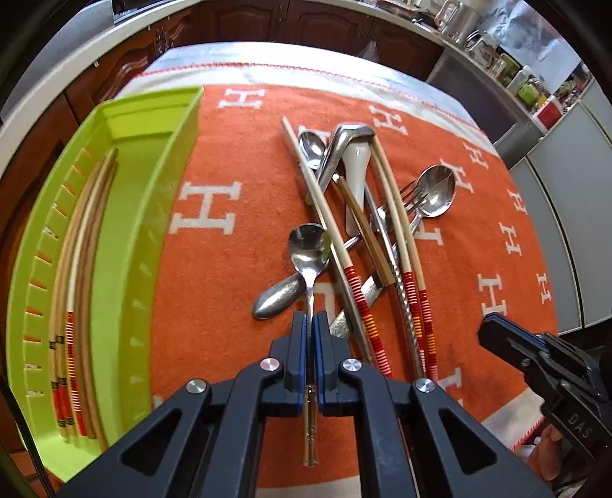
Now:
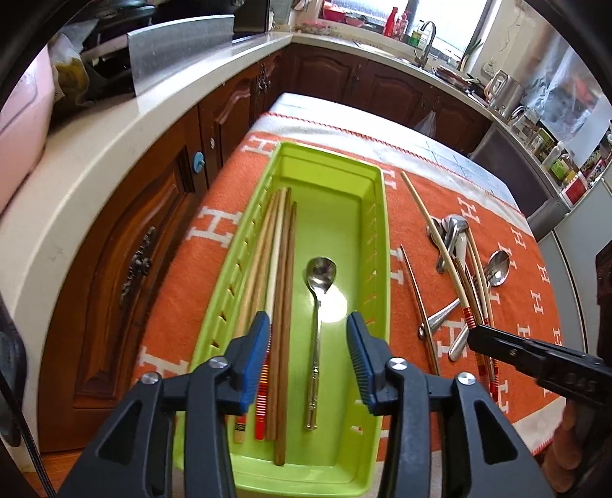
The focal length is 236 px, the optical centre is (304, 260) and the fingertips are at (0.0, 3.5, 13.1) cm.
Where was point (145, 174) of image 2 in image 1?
[17, 186]
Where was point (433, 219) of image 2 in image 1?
[305, 130]
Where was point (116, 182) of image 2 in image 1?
out of view
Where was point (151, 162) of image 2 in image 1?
[20, 173]
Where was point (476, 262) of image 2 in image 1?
[387, 183]
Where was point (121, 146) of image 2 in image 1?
out of view
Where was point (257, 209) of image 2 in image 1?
[60, 189]
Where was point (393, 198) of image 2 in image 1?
[250, 119]
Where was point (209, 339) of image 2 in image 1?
[19, 336]
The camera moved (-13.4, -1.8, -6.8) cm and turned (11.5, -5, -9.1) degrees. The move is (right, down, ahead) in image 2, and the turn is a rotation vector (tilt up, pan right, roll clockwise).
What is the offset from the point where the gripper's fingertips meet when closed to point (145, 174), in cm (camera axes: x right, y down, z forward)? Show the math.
In image 1: (17, 186)
Lens distortion: too large to triangulate
Estimated depth ≈ 21.7 cm
Right of the camera ≈ -18.6 cm
Down from the camera ≈ -10.1 cm
From the fingertips = (right, down, depth) − fingertips = (-18.6, -10.1, 21.7) − (0.0, 3.5, 13.1) = (-18.6, -13.6, 8.6) cm
Between the fingers? no
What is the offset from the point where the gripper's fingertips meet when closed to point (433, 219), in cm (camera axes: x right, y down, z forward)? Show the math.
In image 1: (305, 130)
Lens distortion: too large to triangulate
Estimated depth ≈ 27.4 cm
Right of the camera ≈ 17.1 cm
Down from the camera ≈ -5.4 cm
From the fingertips = (right, down, depth) − fingertips = (17.1, -5.4, 27.4) − (0.0, 3.5, 13.1) = (17.1, -8.9, 14.3) cm
Between the fingers? no
